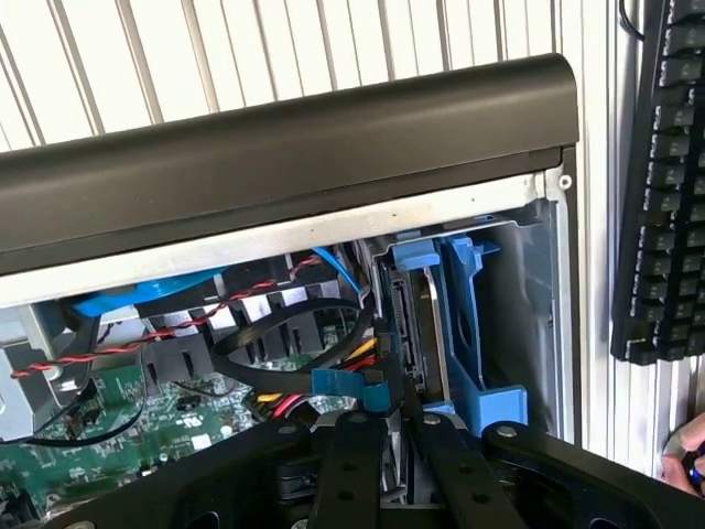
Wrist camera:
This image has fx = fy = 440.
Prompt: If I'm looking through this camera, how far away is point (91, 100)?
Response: Roughly 284 mm.

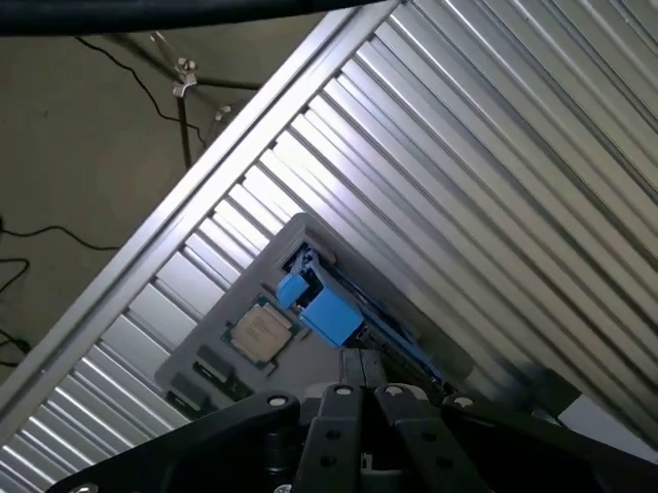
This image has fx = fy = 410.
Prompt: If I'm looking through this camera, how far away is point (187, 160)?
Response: Roughly 1010 mm.

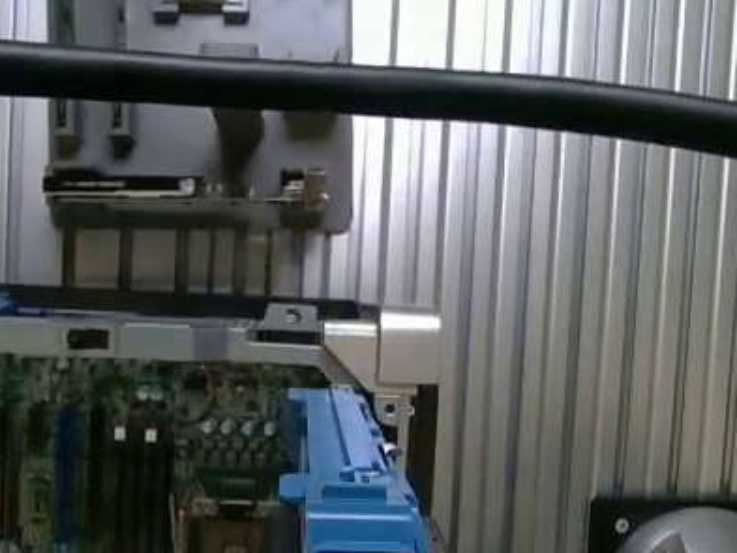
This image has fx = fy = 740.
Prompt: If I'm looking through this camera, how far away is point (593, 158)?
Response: Roughly 547 mm.

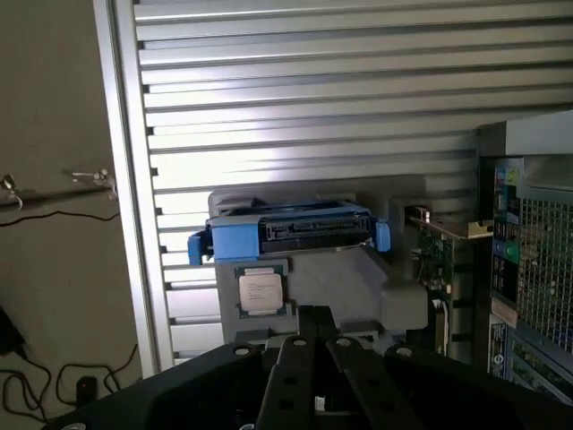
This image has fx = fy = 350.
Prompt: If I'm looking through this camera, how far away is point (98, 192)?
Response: Roughly 792 mm.

